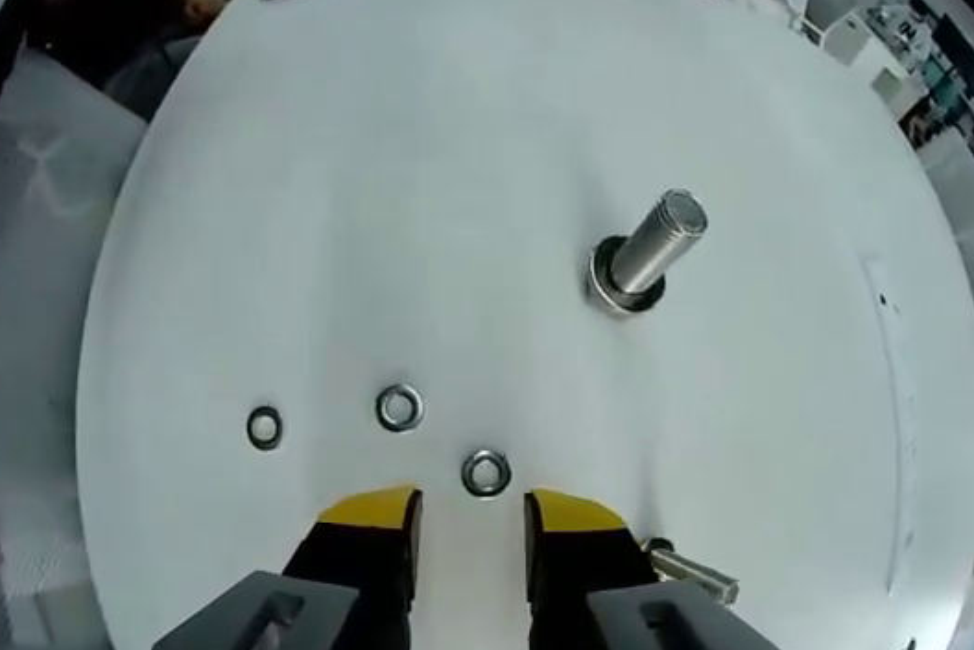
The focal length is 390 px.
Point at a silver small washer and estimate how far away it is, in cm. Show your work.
Location: (397, 425)
Edges: (375, 409), (423, 409)
Apparent span = 423 − 375 = 48 px
Physical span ≈ 1.9 cm
Distance = focal length × physical span / apparent span = 390 × 1.9 / 48 = 15.4 cm
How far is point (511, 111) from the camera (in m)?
0.200
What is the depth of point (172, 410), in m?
0.146
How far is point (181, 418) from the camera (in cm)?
14.6
